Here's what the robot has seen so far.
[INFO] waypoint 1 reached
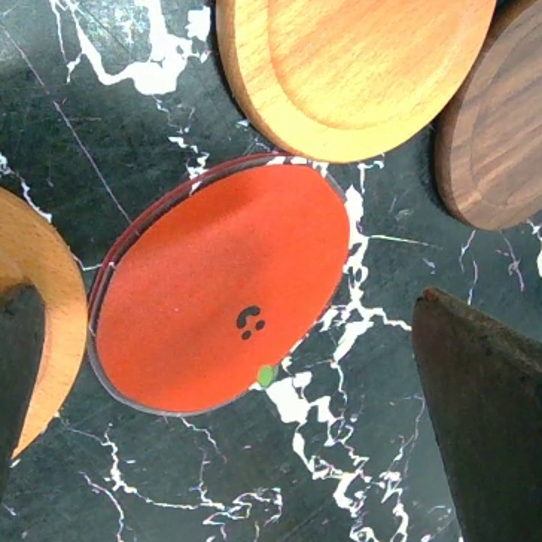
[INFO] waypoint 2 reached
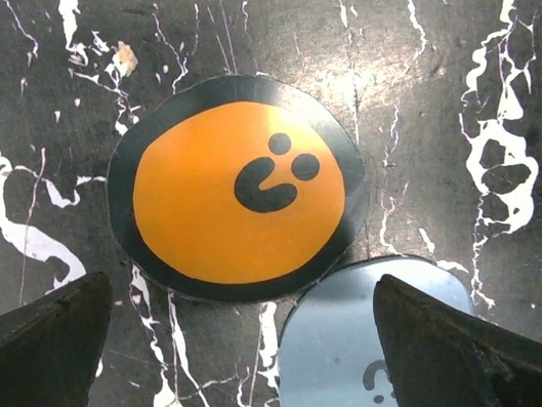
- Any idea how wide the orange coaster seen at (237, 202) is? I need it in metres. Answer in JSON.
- {"value_m": 0.087}
